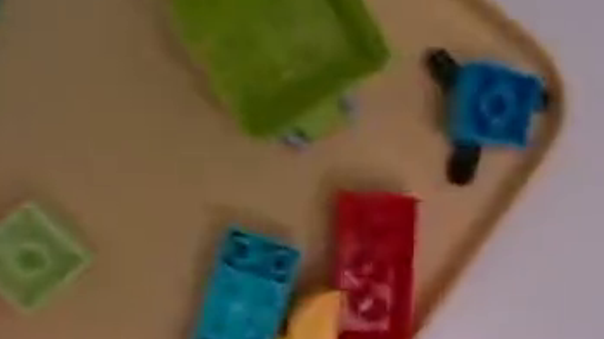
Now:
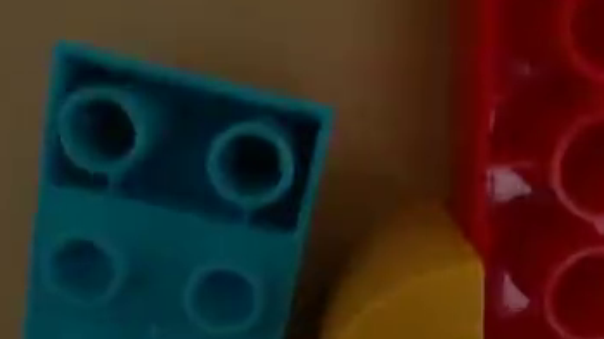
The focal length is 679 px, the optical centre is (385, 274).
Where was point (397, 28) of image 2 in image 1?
[324, 228]
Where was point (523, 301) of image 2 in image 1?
[356, 310]
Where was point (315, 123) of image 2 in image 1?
[298, 253]
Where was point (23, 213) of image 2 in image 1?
[195, 276]
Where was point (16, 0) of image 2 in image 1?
[208, 210]
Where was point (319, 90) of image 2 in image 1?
[298, 245]
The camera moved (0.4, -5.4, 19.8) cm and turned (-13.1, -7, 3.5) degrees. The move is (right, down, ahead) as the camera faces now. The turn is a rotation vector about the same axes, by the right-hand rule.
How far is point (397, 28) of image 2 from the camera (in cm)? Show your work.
In image 1: (324, 228)
Lens distortion: small
Corrected for the turn = (324, 228) rotated by (13.1, 7, -3.5) degrees = (399, 69)
Disparity in y = 69 - 28 = 41 px
Pixels from centre = 69 - 274 = -205 px
Depth = (focal length * move down - pixels from centre * move ahead) / disparity = (679 * (-5.4) - (-205) * 19.8) / 41 = (-3666.6 - (-4059)) / 41 = 392.4 / 41 = 9.6 cm
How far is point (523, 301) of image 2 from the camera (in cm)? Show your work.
In image 1: (356, 310)
Lens distortion: small
Corrected for the turn = (356, 310) rotated by (13.1, 7, -3.5) degrees = (437, 152)
Disparity in y = 152 - 301 = -149 px
Pixels from centre = 152 - 274 = -122 px
Depth = (focal length * move down - pixels from centre * move ahead) / disparity = (679 * (-5.4) - (-122) * 19.8) / (-149) = (-3666.6 - (-2415.6)) / (-149) = -1251 / (-149) = 8.4 cm
